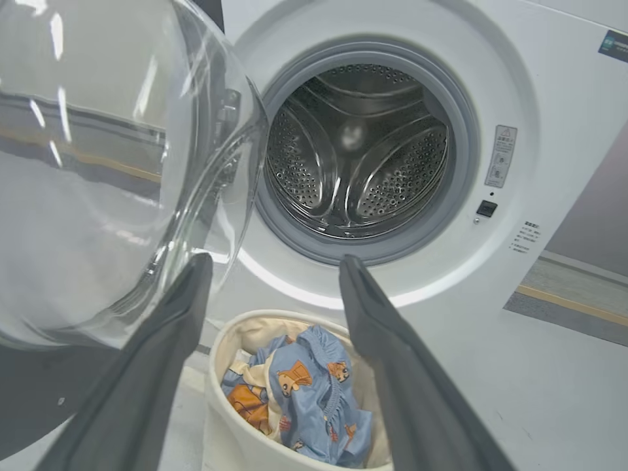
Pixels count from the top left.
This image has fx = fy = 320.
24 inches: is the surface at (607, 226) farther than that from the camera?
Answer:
Yes.
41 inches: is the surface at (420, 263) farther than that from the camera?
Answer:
No.
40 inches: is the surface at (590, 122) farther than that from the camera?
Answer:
No.
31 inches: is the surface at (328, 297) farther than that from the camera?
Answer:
No.
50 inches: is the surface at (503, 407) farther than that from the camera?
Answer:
No.
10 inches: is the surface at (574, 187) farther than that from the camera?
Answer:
Yes.
